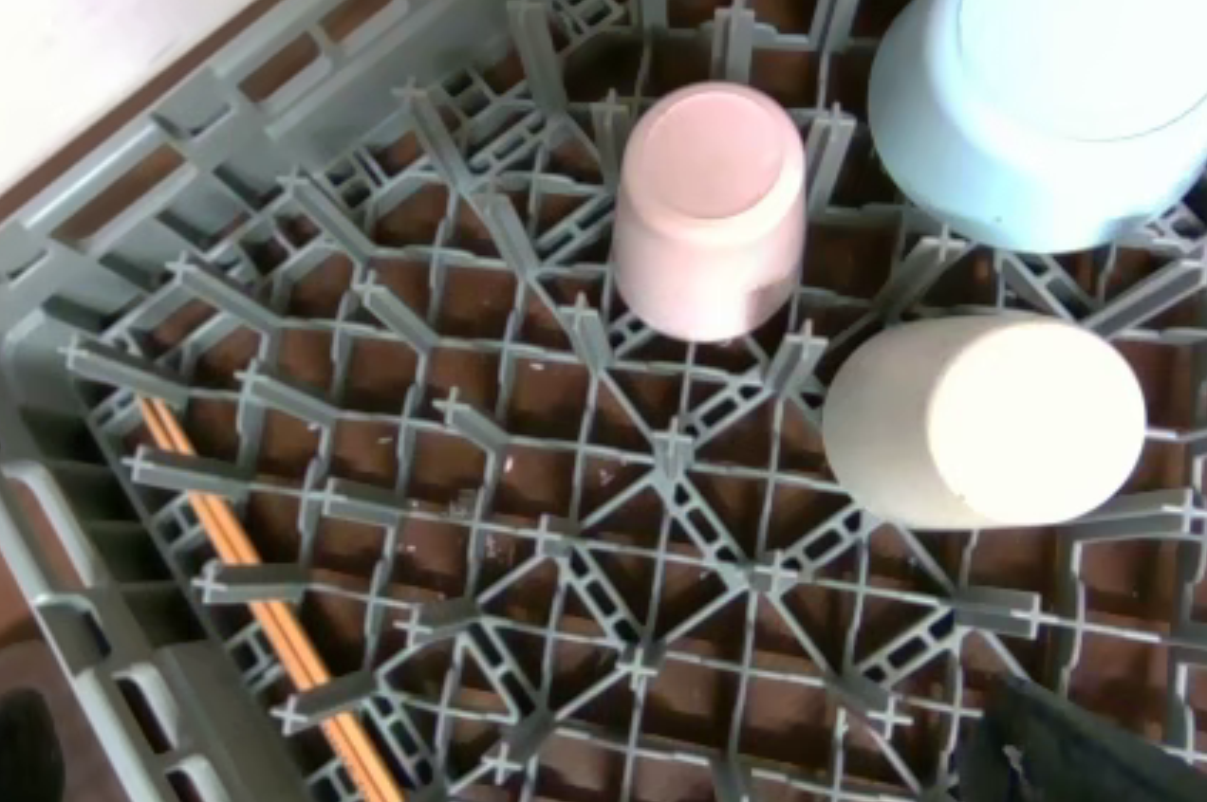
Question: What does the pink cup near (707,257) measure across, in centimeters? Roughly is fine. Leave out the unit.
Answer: 6

